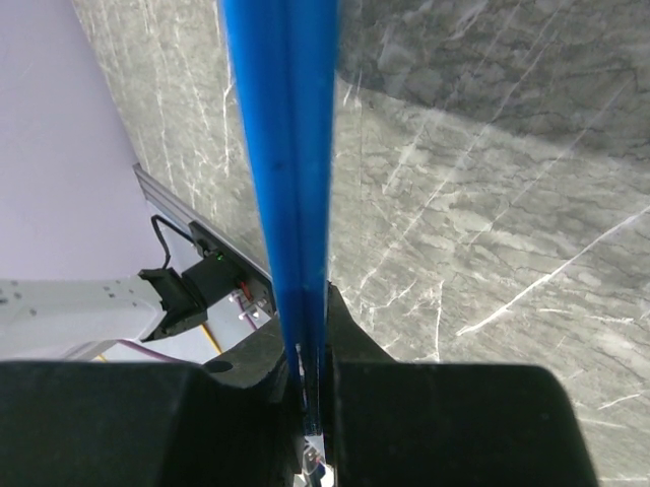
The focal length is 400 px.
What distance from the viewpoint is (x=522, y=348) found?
0.831ft

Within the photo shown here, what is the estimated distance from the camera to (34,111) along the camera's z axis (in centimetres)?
56.9

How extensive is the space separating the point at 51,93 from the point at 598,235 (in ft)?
2.270

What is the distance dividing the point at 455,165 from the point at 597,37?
0.284ft

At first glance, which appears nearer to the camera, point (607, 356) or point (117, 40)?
point (607, 356)

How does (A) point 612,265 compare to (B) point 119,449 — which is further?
(A) point 612,265

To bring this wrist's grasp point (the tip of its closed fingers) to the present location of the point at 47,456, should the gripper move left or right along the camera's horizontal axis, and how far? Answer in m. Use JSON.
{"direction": "left", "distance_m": 0.016}

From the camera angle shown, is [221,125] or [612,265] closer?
[612,265]

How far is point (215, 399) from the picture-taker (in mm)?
39

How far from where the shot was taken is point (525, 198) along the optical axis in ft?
0.652

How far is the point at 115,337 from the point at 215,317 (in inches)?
17.36

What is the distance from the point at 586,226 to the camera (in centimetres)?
18.4

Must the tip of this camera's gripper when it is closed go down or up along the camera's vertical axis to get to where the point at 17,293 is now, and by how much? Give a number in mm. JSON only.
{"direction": "down", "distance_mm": 25}

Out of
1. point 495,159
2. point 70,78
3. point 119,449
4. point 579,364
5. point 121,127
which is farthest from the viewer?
point 121,127

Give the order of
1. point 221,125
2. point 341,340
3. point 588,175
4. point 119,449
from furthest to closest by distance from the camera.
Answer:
point 221,125 → point 588,175 → point 341,340 → point 119,449

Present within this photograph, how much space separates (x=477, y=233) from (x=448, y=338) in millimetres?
107

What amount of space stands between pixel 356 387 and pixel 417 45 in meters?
0.203

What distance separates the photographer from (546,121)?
0.567ft

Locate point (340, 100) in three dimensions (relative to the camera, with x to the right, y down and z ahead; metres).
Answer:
(0.005, -0.091, 0.257)

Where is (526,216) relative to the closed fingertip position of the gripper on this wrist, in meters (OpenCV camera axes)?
(0.105, -0.031, 0.054)

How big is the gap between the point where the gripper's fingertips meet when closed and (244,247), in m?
0.388

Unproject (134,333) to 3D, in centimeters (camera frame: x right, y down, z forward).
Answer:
(-22.6, 10.5, 45.2)

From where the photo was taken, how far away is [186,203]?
0.608 meters

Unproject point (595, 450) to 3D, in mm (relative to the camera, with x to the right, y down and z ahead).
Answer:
(169, 135, 253)

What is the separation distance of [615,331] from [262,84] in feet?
0.739

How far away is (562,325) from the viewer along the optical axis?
222 mm

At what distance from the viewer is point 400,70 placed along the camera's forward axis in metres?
0.213
